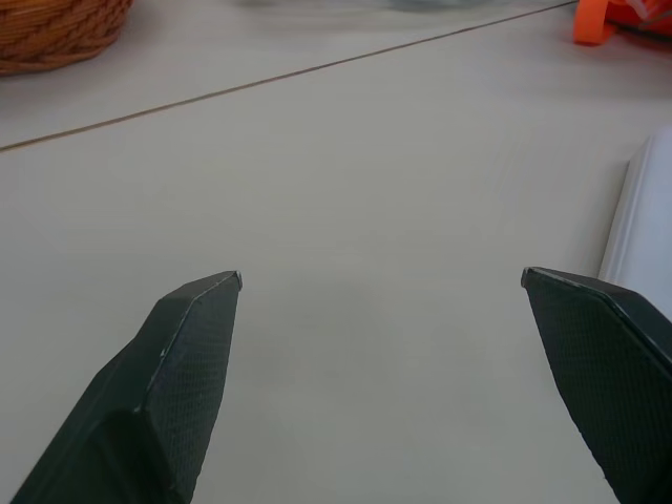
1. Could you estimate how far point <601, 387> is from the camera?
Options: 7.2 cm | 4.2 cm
7.2 cm
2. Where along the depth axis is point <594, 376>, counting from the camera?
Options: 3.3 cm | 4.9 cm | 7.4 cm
7.4 cm
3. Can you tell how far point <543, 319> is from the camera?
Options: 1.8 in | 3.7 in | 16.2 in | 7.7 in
3.7 in
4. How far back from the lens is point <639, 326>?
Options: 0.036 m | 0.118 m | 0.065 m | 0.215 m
0.065 m
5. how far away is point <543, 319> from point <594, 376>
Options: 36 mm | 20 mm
20 mm
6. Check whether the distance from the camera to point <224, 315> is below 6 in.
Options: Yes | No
Yes
